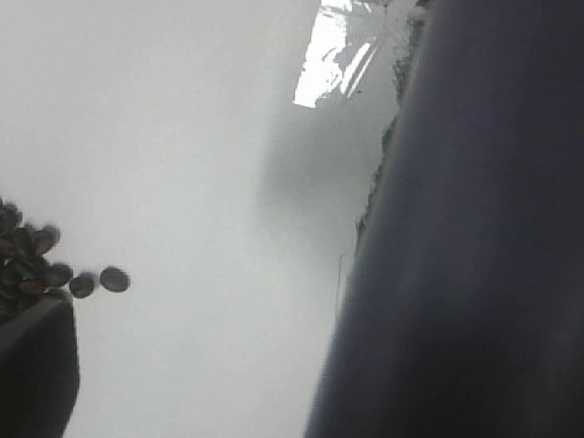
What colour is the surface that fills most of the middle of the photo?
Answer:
Pale grey or white
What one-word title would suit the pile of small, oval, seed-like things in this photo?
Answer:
Beans
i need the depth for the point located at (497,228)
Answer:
69 mm
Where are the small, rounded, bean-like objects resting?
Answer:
They are on the pale, smooth surface, at the left side of the view.
